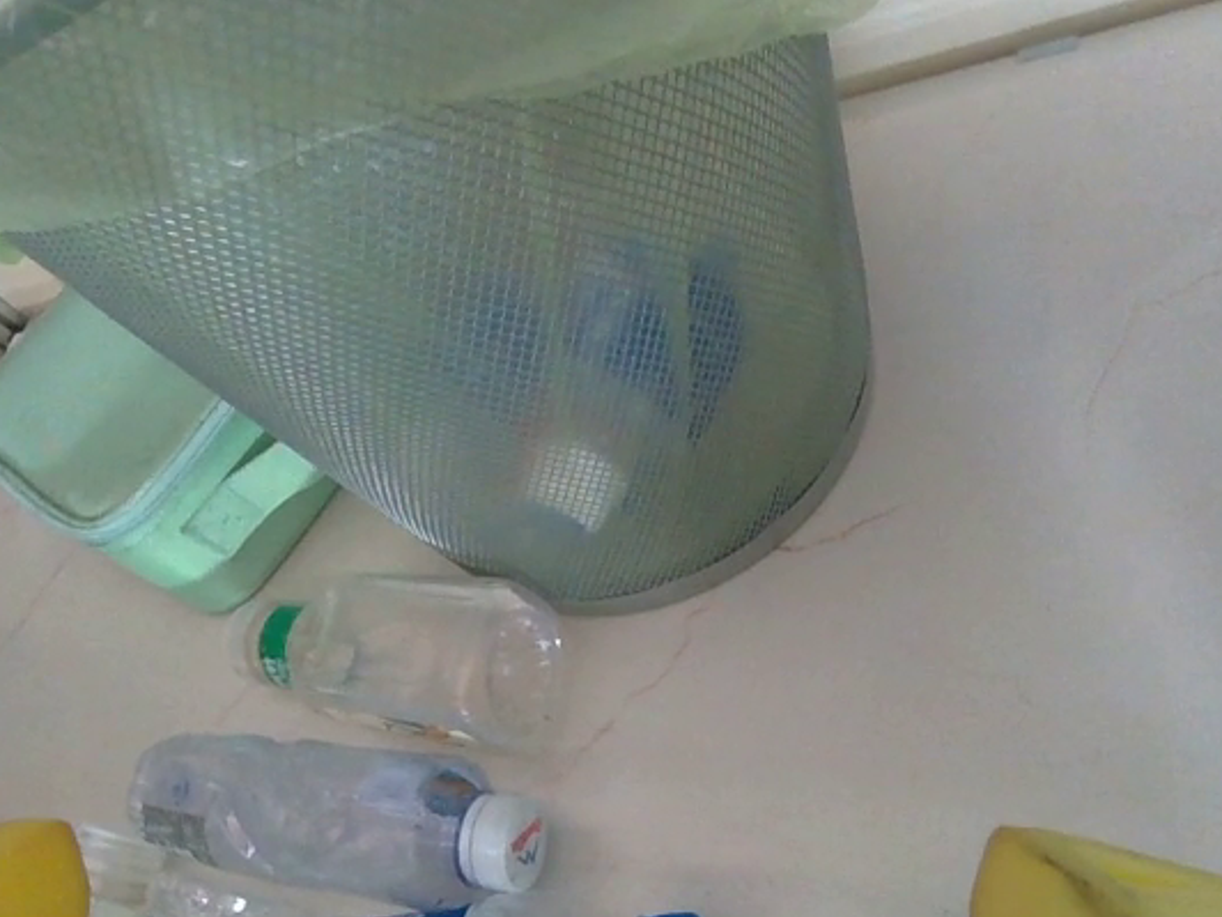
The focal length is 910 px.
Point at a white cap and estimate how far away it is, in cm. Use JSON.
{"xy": [504, 828], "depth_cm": 30.2}
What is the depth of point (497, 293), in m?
0.21
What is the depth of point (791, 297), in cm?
26.2
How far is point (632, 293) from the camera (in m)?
0.22
